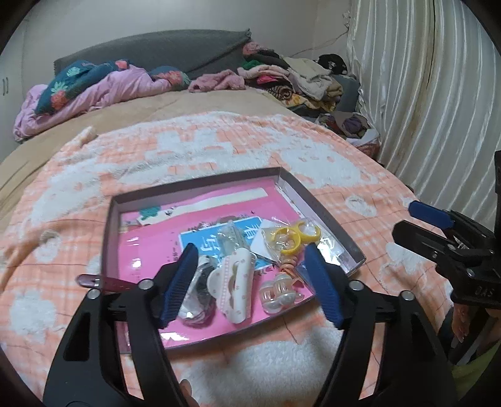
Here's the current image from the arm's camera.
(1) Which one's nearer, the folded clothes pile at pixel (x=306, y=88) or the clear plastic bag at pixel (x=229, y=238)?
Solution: the clear plastic bag
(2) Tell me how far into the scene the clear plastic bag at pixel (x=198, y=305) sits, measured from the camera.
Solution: 16.1 cm
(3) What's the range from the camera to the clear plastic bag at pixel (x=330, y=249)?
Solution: 23.5 cm
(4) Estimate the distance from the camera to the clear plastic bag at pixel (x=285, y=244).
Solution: 23.2 cm
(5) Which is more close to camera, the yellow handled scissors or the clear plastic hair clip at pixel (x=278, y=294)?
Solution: the clear plastic hair clip
